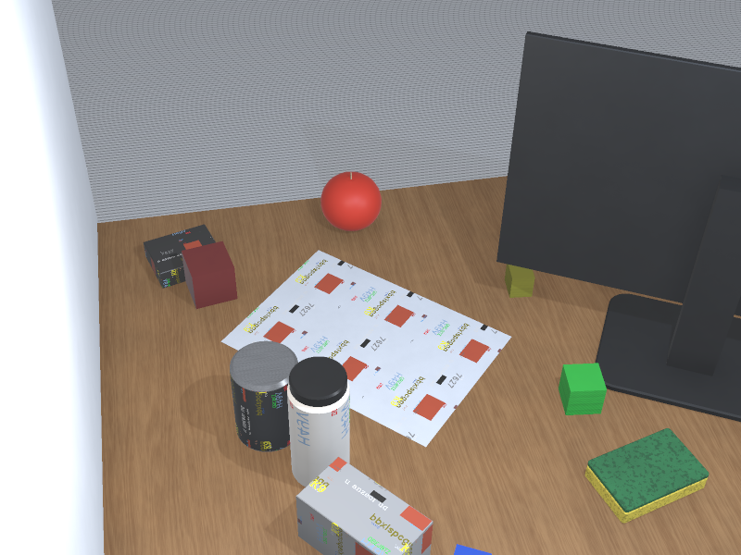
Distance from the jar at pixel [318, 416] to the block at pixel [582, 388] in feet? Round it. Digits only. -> 1
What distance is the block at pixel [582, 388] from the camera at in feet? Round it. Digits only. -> 4
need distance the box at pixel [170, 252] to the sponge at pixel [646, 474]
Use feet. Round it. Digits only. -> 2
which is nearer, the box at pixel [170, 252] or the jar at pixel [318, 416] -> jar
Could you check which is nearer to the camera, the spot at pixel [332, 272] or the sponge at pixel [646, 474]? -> sponge at pixel [646, 474]
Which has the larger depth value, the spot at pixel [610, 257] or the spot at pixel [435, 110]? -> spot at pixel [435, 110]
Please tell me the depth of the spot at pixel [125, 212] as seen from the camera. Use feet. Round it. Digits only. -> 8
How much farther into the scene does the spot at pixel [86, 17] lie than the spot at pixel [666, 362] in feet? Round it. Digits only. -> 6
